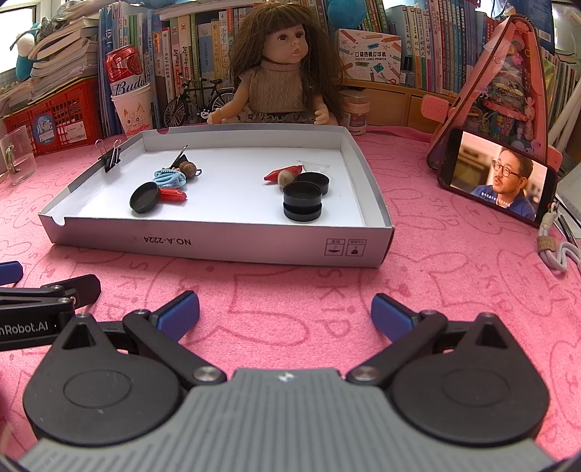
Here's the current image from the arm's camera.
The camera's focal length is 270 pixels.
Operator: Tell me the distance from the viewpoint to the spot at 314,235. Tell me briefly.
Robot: About 168 mm.
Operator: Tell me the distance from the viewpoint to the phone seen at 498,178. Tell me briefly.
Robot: About 249 mm.
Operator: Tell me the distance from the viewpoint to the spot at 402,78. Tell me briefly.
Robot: About 406 mm.
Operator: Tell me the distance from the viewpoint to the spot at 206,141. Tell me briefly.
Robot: About 356 mm.
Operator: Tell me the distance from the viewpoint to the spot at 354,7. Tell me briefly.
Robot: About 340 mm.
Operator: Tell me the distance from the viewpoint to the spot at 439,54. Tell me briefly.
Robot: About 382 mm.
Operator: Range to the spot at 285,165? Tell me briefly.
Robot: Looks like 312 mm.
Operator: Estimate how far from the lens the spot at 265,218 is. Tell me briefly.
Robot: Approximately 230 mm.
